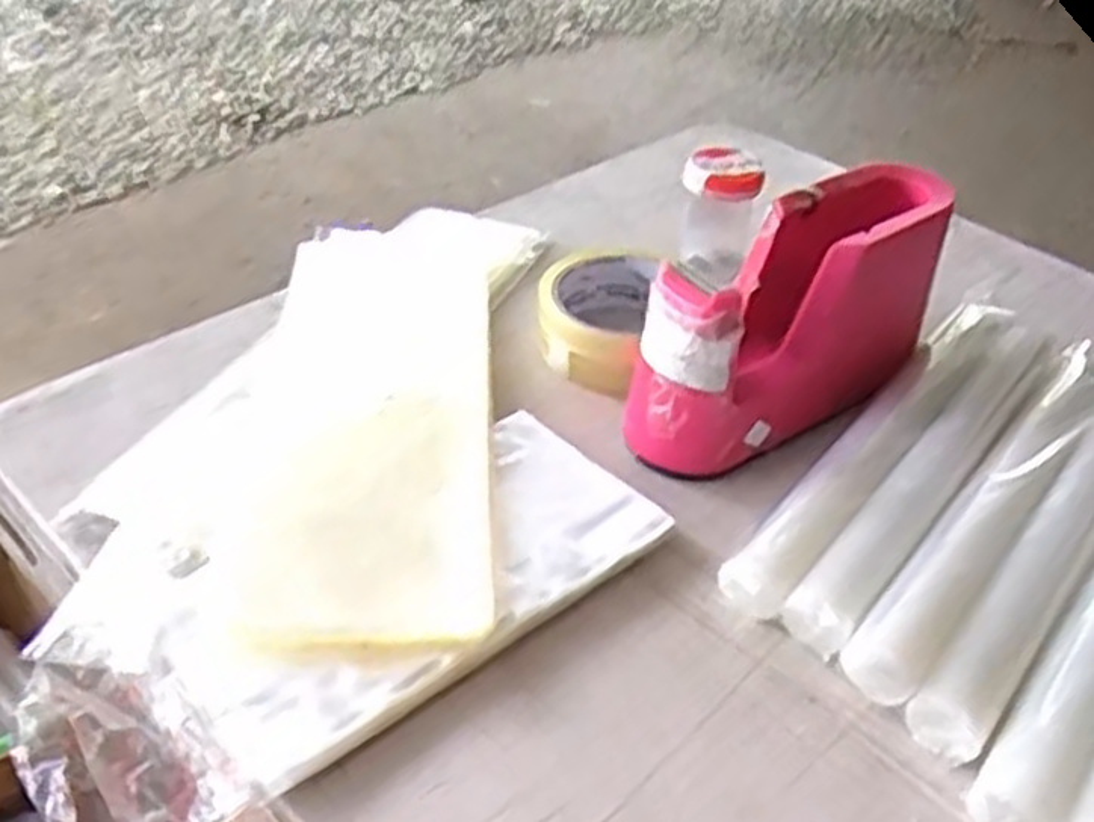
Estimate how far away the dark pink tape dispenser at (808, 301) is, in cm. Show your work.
Endpoints: (623, 416), (949, 223)
Physical size ≈ 18.4 cm
Size in the image = √((949 - 623)² + (416 - 223)²) = 379 px
Focal length ≈ 1110 px
Distance = focal length · physical size / size in the image = 1110 · 18.4 / 379 = 53.9 cm
